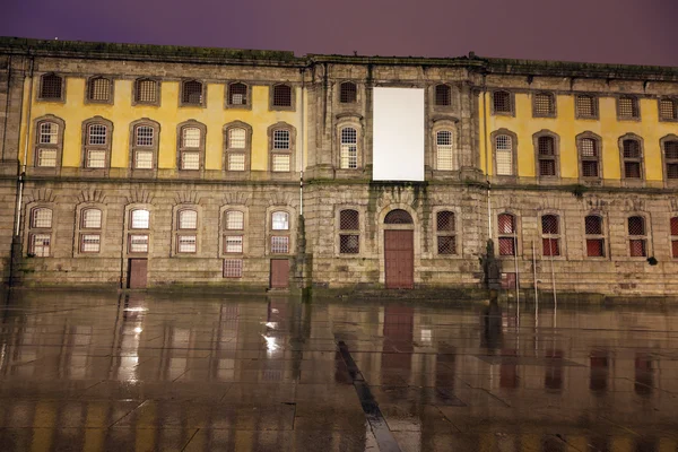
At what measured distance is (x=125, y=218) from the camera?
2769 centimetres

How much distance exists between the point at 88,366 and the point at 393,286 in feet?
69.2

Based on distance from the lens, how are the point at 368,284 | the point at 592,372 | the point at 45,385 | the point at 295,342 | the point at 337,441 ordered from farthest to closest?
the point at 368,284 > the point at 295,342 > the point at 592,372 > the point at 45,385 > the point at 337,441

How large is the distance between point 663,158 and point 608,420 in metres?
32.0

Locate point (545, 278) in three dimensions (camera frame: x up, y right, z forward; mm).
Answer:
(-3255, 12776, 28688)

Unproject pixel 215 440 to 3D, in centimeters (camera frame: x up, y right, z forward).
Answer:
(-197, -114, 426)

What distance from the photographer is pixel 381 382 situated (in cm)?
650

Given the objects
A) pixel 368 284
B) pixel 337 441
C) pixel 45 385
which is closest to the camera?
pixel 337 441

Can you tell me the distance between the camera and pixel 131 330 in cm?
1096

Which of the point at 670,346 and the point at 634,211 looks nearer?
the point at 670,346

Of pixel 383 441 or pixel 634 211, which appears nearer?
pixel 383 441

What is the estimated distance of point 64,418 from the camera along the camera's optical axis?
470 cm

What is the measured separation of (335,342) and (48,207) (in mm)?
24599

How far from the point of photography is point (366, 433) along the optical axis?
453cm

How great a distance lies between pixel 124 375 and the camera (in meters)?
6.52

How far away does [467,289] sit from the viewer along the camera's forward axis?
86.8 ft

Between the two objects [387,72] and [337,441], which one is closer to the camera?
[337,441]

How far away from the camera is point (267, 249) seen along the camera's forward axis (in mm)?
28047

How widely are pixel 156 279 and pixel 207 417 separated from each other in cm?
2434

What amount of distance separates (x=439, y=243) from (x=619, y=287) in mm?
11933

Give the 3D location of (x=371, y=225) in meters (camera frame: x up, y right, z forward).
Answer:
(0.03, 1.89, 27.11)

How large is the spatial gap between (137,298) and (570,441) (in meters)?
21.2

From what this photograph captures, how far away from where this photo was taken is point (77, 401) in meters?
5.27
